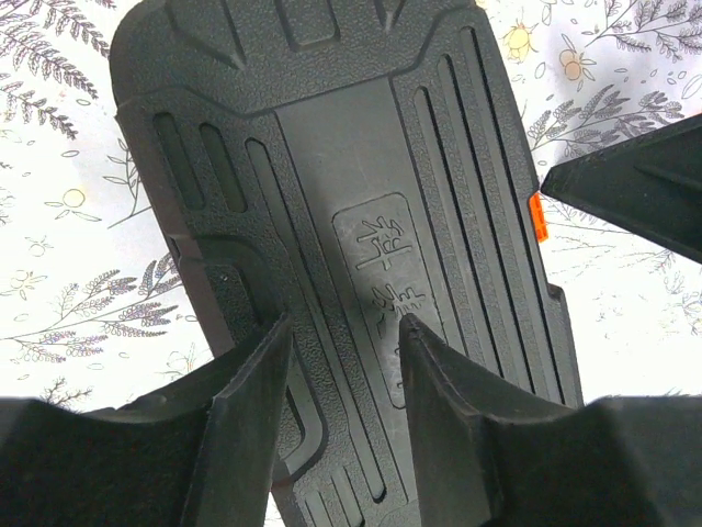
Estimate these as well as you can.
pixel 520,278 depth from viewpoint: 16.4 centimetres
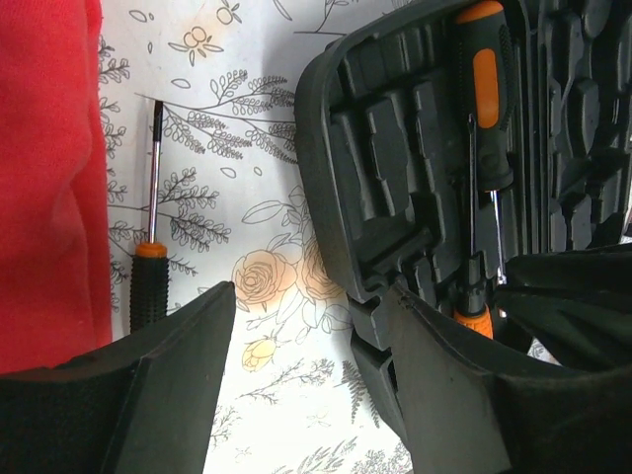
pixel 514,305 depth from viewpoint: 19.8 centimetres
